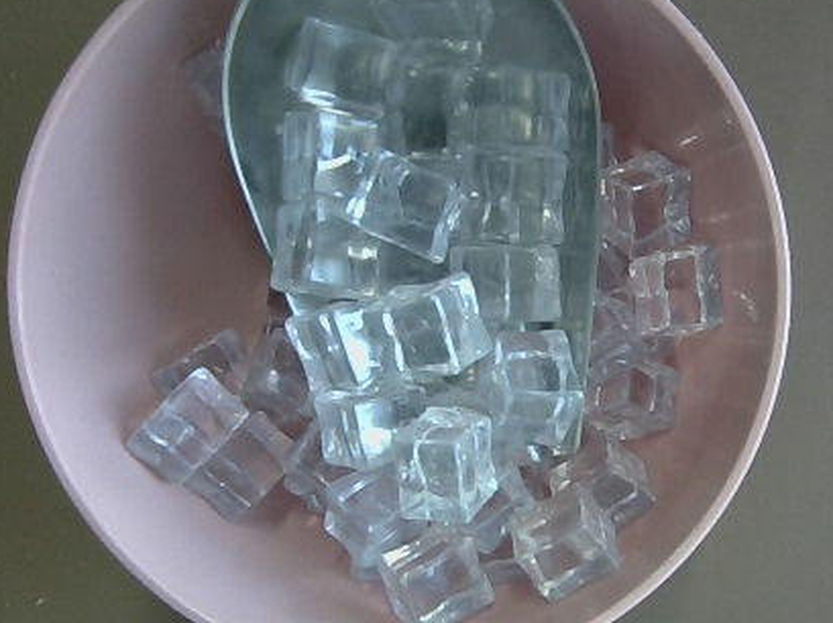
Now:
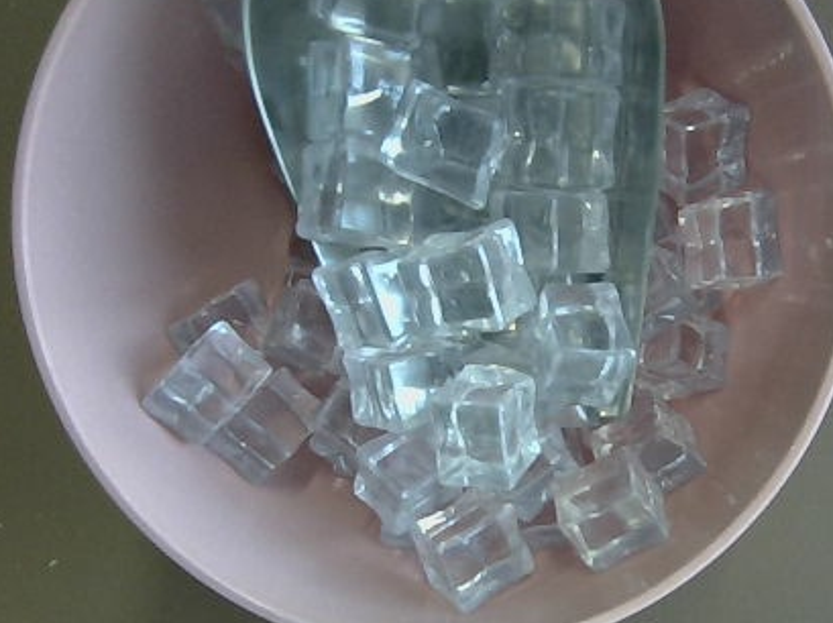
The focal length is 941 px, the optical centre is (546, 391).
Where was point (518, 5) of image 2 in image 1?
[472, 79]
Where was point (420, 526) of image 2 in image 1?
[386, 559]
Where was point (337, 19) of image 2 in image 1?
[308, 92]
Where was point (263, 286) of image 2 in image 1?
[243, 335]
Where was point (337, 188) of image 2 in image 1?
[307, 244]
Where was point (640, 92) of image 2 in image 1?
[583, 156]
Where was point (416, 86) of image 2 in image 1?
[380, 153]
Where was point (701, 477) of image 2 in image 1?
[651, 512]
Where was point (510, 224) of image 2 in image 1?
[466, 277]
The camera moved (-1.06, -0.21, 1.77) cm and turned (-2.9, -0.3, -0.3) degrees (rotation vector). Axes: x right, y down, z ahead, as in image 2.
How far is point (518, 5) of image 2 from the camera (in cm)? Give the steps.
Match in image 1: (472, 79)
Lens distortion: small
With the camera's turn undone = (472, 79) rotated by (2.9, 0.3, 0.3) degrees = (477, 25)
Shift in x = 477 - 518 = -41 px
Pixels from centre = 477 - 546 = -69 px
Depth = (focal length * move right - pixels from centre * move ahead) / shift = (941 * (-1.06) - (-69) * 1.77) / (-41) = (-997.46 - (-122.13)) / (-41) = -875.33 / (-41) = 21.3 cm
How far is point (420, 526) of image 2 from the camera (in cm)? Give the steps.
Match in image 1: (386, 559)
Lens distortion: small
With the camera's turn undone = (386, 559) rotated by (2.9, 0.3, 0.3) degrees = (392, 509)
Shift in x = 392 - 420 = -28 px
Pixels from centre = 392 - 546 = -154 px
Depth = (focal length * move right - pixels from centre * move ahead) / shift = (941 * (-1.06) - (-154) * 1.77) / (-28) = (-997.46 - (-272.58)) / (-28) = -724.88 / (-28) = 25.9 cm
